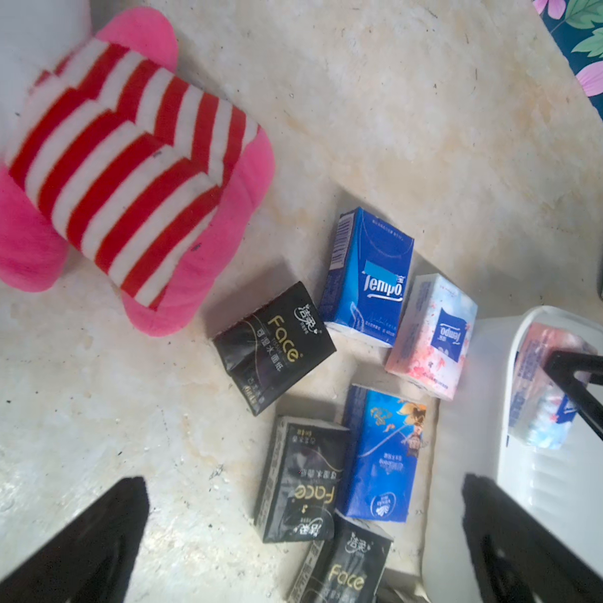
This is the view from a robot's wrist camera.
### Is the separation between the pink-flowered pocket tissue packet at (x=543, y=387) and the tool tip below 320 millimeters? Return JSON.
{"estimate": true}

